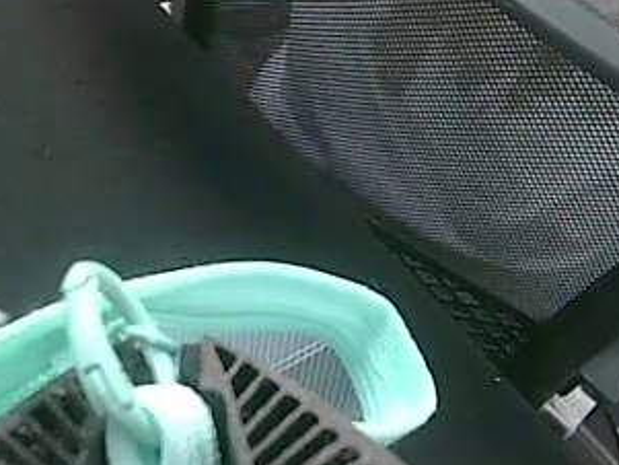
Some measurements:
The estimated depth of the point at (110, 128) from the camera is 52.4 cm.
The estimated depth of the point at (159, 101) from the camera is 55.9 cm.
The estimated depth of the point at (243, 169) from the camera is 55.1 cm.
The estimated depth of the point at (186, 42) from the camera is 61.3 cm.
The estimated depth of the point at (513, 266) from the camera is 61.2 cm.
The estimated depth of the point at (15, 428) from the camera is 10.7 cm.
